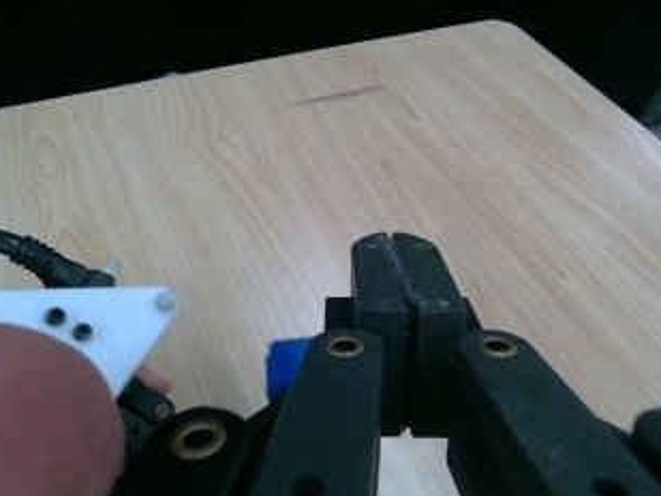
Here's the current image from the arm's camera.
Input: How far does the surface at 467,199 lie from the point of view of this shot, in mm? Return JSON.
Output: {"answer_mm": 335}
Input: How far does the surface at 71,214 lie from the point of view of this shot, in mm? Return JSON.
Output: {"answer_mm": 313}
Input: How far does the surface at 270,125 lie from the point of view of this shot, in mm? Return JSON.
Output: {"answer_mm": 377}
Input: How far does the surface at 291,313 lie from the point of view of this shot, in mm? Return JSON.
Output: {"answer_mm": 274}
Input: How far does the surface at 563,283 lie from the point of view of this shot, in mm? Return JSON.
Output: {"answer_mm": 293}
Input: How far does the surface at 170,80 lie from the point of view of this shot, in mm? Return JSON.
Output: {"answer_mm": 408}
